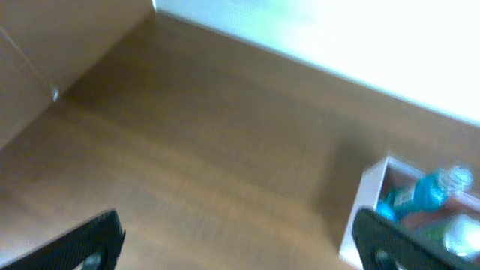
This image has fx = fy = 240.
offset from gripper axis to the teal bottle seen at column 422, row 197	305 mm right and 201 mm down.
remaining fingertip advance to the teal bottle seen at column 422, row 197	249 mm.
